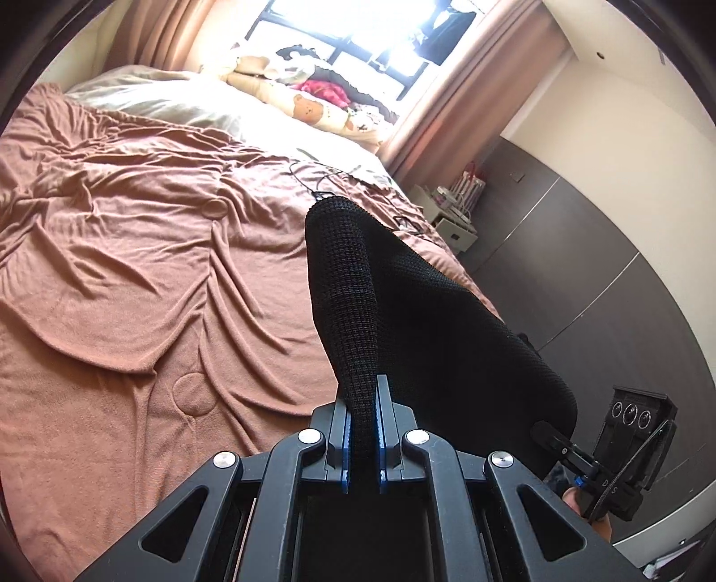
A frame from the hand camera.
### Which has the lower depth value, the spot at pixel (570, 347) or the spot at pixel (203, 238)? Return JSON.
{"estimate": "spot at pixel (203, 238)"}

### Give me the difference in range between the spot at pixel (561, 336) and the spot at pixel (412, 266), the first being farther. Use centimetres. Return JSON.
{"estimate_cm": 105.8}

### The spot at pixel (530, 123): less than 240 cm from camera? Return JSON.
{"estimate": true}

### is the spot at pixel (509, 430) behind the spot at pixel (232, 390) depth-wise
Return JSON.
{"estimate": false}

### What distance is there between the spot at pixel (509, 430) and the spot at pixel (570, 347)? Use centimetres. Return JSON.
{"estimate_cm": 144.2}

